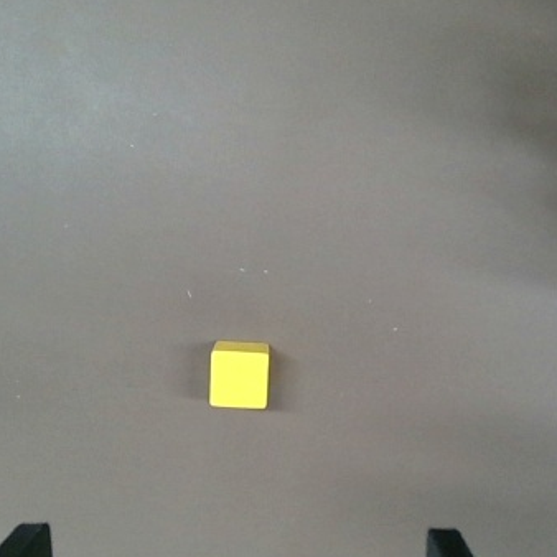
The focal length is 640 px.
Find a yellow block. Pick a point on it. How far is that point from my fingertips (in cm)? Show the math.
Where the fingertips would meet: at (245, 544), depth ≈ 16.4 cm
Yellow block: at (238, 363), depth ≈ 55.4 cm
Forward = object depth - fingertip depth = 55.4 - 16.4 = 39.0 cm
Right of the fingertips ≈ -3.2 cm
Down from the fingertips ≈ -1.6 cm
Straight-line distance = sqrt(forward^2 + right^2 + down^2) = sqrt(39.0^2 + (-3.2)^2 + (-1.6)^2) = 39.2 cm
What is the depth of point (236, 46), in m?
0.560
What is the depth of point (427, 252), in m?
0.582
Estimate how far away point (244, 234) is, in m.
0.584
